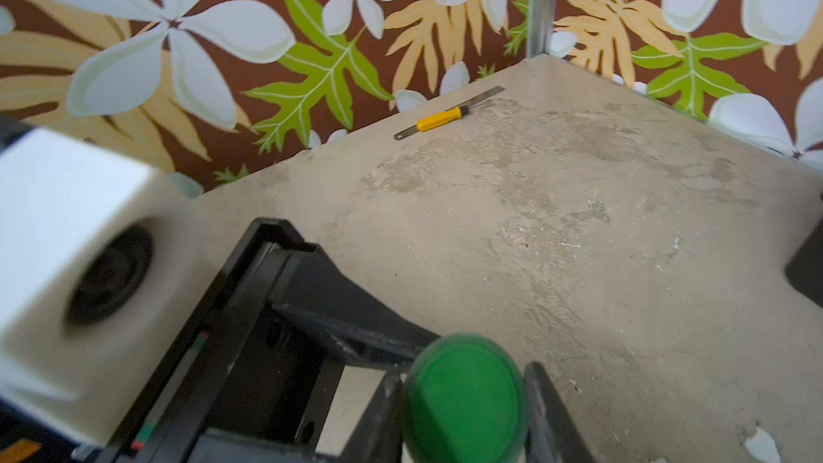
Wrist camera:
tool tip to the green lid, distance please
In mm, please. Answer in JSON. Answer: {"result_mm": 13}
